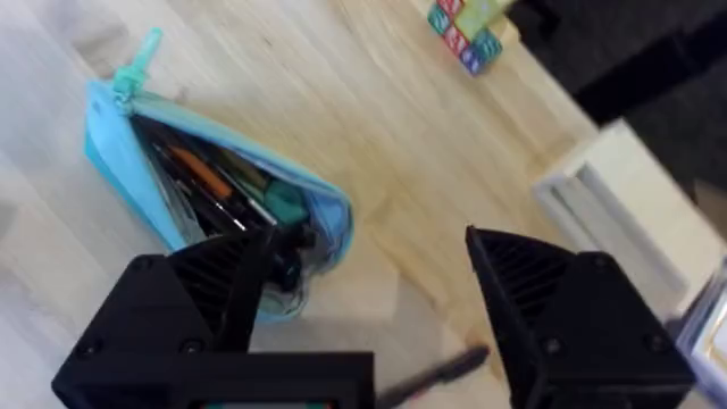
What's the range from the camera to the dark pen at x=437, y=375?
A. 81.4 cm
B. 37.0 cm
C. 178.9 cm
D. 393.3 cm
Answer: B.
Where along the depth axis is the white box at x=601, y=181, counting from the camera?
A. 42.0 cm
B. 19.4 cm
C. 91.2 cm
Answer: A.
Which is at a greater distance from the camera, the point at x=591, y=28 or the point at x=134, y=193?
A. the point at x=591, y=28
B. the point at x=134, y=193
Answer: A.
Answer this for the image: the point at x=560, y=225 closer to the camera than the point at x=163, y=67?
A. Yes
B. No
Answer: B.
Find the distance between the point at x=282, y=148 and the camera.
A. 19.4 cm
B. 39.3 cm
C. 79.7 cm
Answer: B.
